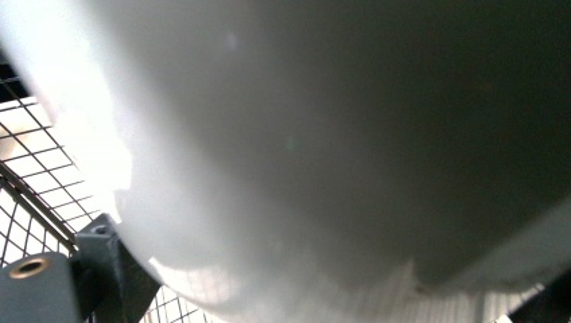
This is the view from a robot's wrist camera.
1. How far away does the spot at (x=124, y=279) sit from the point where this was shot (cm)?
7.3cm
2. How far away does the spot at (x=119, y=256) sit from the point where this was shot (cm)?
7.2cm
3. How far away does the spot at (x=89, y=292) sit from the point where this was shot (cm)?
7.1cm
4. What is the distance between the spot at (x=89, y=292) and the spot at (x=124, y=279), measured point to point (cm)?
0.8cm
